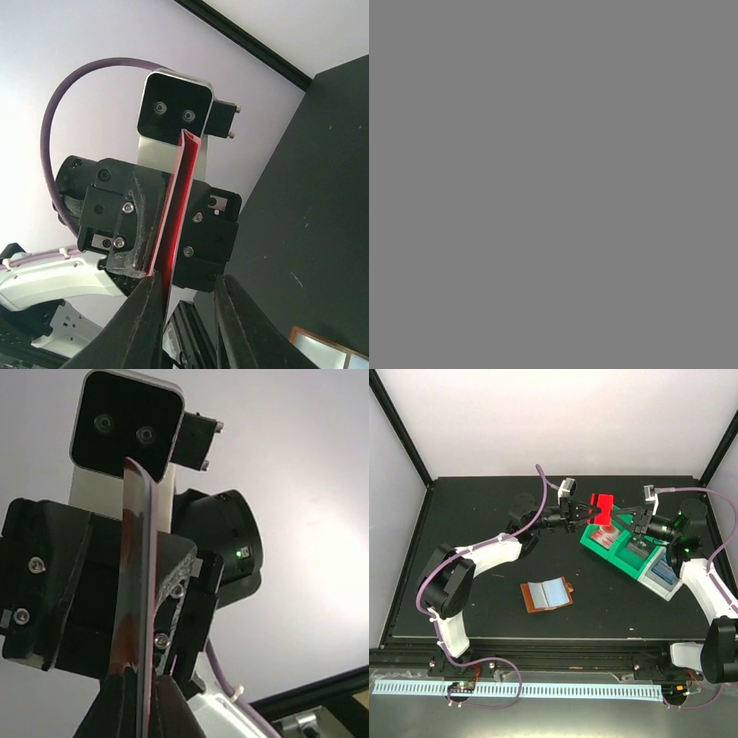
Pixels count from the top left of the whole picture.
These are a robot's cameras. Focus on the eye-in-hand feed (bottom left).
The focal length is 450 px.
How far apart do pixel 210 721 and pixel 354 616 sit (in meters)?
0.524

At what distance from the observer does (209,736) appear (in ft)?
1.144

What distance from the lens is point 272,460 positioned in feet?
2.084

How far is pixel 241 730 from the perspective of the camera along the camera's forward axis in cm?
35.7

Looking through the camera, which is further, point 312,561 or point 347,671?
point 347,671

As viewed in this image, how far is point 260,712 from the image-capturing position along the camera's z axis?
0.793 m

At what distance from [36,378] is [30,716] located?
0.524 metres

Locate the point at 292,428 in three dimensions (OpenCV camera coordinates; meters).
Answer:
(0.146, -0.172, 0.624)

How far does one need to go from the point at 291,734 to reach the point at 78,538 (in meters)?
0.769

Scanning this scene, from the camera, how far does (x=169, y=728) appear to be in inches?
2.65

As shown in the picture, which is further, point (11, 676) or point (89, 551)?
point (11, 676)

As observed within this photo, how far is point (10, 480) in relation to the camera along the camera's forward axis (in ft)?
1.848

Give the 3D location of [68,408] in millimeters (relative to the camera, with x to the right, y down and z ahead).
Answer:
(-146, -183, 545)

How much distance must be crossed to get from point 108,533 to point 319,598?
2.053 ft

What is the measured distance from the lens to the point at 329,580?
74.5 cm

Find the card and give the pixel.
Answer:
[135, 562]

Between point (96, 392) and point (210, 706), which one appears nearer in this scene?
point (96, 392)

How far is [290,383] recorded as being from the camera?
598 millimetres
